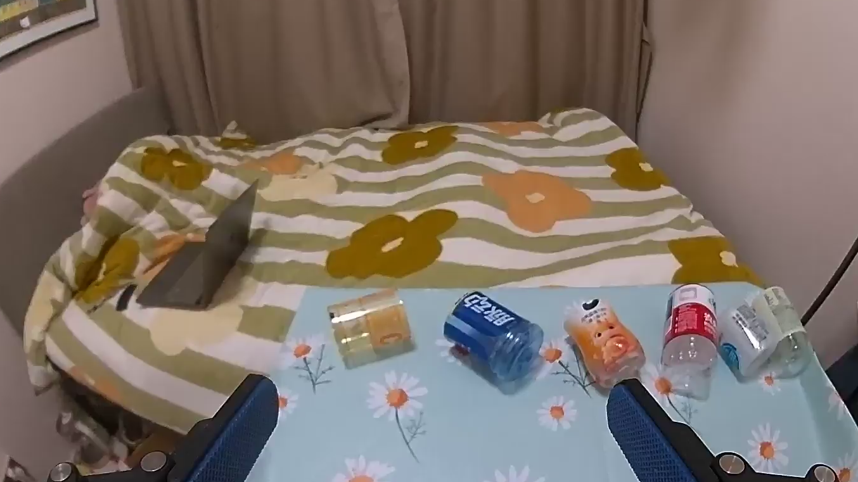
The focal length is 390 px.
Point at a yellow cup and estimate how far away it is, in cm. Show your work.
Pixel: (371, 326)
Endpoints: (334, 338), (407, 317)
Size in the image = √((407 - 334)² + (338 - 317)²) = 76 px
True size ≈ 8.0 cm
Distance = focal length · true size / size in the image = 390 · 8.0 / 76 = 41.1 cm
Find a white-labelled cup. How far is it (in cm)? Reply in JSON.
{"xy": [748, 339], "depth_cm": 34.0}
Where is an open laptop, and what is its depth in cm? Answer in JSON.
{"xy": [206, 260], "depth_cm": 69.6}
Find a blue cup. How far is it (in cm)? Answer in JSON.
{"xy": [493, 337], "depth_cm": 36.9}
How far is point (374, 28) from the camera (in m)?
1.199
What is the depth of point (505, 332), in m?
0.366
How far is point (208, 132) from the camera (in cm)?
146.7
